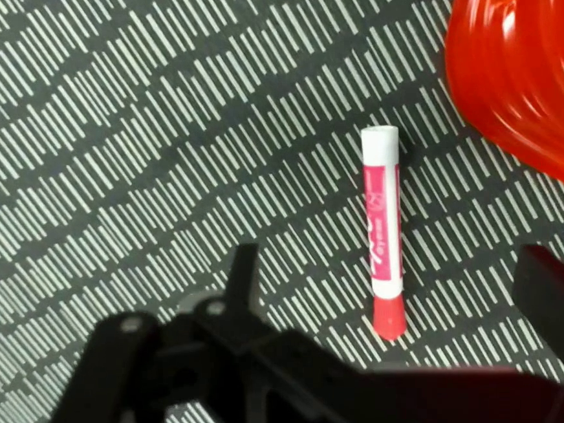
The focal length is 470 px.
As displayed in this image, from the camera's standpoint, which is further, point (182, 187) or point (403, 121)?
point (182, 187)

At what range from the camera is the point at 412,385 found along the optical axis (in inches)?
3.60

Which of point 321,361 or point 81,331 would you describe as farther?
point 81,331

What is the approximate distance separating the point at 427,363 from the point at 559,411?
0.227 meters

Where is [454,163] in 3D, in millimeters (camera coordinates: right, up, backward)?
(90, 25, -246)

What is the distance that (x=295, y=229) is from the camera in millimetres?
269

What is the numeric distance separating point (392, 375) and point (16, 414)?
0.341m

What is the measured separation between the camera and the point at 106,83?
0.256 metres

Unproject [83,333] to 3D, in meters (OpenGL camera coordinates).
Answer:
(-0.128, -0.079, -0.311)

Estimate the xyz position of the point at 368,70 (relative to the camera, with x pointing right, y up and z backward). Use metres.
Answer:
(0.044, 0.071, -0.237)

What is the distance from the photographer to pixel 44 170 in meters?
0.276

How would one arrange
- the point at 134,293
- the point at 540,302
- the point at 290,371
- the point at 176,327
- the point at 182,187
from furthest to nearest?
the point at 134,293 > the point at 182,187 > the point at 540,302 > the point at 176,327 > the point at 290,371

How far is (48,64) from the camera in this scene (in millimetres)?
256

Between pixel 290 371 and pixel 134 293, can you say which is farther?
pixel 134 293

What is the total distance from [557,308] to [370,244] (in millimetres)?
138

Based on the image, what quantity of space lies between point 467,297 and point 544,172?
8.2 cm

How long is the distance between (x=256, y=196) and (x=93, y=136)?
0.096 metres

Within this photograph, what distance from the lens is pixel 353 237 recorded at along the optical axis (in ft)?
0.876

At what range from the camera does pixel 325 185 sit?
259mm

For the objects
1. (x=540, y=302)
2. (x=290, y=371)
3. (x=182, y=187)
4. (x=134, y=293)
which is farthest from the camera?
(x=134, y=293)

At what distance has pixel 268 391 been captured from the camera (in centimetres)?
9.4

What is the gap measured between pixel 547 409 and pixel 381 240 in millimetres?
164

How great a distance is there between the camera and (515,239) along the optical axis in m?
0.254
